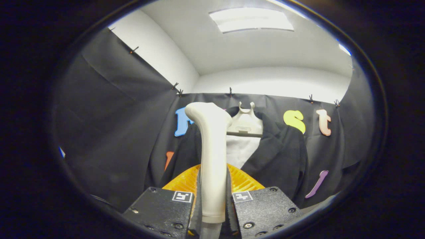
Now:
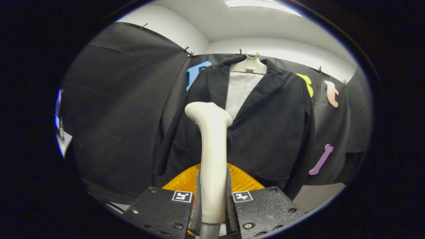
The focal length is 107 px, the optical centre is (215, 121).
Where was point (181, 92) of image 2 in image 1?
[170, 137]
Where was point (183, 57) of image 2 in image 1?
[171, 95]
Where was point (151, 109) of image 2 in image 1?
[138, 152]
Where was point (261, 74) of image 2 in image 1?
[258, 137]
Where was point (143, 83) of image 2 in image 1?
[130, 123]
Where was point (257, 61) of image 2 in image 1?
[251, 115]
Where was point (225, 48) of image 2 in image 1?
[215, 85]
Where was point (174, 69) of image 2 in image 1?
[162, 109]
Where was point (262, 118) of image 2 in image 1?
hidden
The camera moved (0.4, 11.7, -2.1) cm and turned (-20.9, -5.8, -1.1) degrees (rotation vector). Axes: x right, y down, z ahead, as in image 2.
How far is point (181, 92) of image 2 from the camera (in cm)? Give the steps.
Same point in image 1: (170, 137)
Lens distortion: too large to triangulate
Estimated depth ≈ 90.2 cm
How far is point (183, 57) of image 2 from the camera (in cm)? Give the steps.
Same point in image 1: (171, 95)
Lens distortion: too large to triangulate
Estimated depth ≈ 88.3 cm
